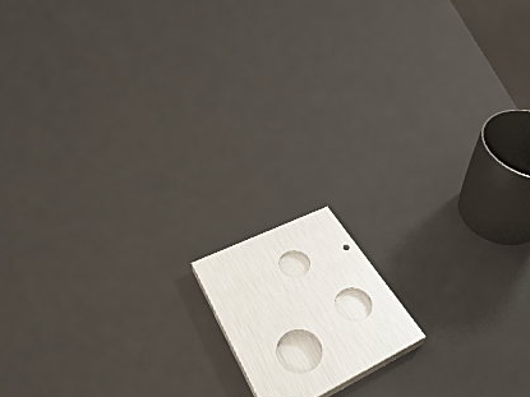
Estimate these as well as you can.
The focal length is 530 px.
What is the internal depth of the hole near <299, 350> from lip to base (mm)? ~8 mm
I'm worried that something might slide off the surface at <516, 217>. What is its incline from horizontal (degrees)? ~88 degrees
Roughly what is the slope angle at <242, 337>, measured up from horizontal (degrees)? ~0 degrees
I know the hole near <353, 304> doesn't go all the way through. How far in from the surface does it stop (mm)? ~5 mm
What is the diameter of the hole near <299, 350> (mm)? ~30 mm
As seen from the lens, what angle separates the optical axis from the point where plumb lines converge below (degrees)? ~41 degrees
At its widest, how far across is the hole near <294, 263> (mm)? ~23 mm
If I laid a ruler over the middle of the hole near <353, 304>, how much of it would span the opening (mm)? ~26 mm
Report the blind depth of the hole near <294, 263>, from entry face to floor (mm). ~4 mm
